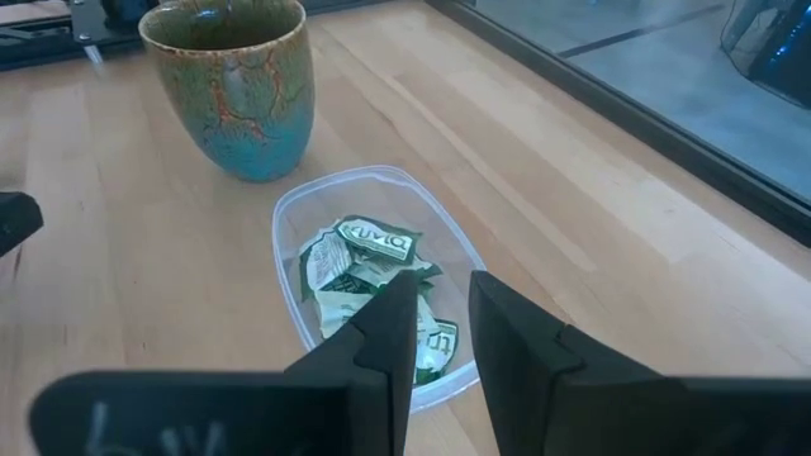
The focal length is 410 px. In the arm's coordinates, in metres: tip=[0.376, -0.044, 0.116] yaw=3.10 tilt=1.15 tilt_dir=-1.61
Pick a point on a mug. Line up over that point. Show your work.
Mug: at (231, 82)
Going straight down, the gripper lands at: (432, 409)
Gap right in the image ≈ -0.113 m
Gap up in the image ≈ 0.162 m
Image right, in the arm's axes = (cos(yaw), sin(yaw)) = (cos(3.10), sin(3.10)) = (-0.999, 0.042)
Image up, in the arm's axes = (-sin(yaw), cos(yaw)) = (-0.042, -0.999)
Move = gap right × image right + gap up × image up = -0.113 × (-0.999, 0.042) + 0.162 × (-0.042, -0.999) = (0.106, -0.167) m
New position = tip + move = (0.376, -0.044) + (0.106, -0.167) = (0.482, -0.211) m
Distance to move = √(0.106² + (-0.167)²) = 0.198 m
Lined up already (within 0.02 m)? 0.198 ≥ 0.02, so no
